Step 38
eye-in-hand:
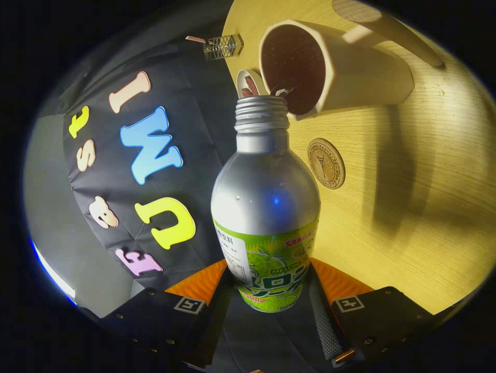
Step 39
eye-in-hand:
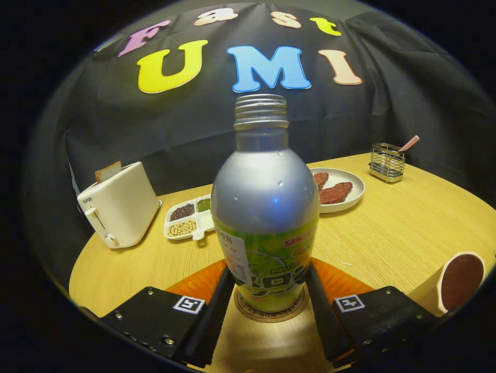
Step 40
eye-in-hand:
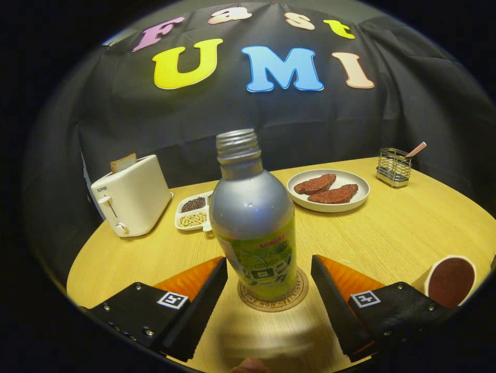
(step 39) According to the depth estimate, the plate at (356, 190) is 12.3 inches from the camera.
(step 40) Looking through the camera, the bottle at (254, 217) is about 3.5 inches away.
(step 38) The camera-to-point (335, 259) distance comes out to 15.8 inches.
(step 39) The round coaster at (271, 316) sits 4.6 inches from the camera.
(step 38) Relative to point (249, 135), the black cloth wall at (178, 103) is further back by 23.0 inches.
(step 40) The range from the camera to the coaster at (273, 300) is 5.5 inches.
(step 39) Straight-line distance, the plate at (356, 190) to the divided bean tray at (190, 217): 14.4 inches.
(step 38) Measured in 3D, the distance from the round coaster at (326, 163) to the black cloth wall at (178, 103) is 29.2 inches.
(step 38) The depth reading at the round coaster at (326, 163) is 10.5 inches.
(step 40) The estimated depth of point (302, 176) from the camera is 16.9 inches.
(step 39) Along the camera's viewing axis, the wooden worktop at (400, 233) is 6.9 inches out.
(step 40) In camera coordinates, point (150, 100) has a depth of 20.0 inches.
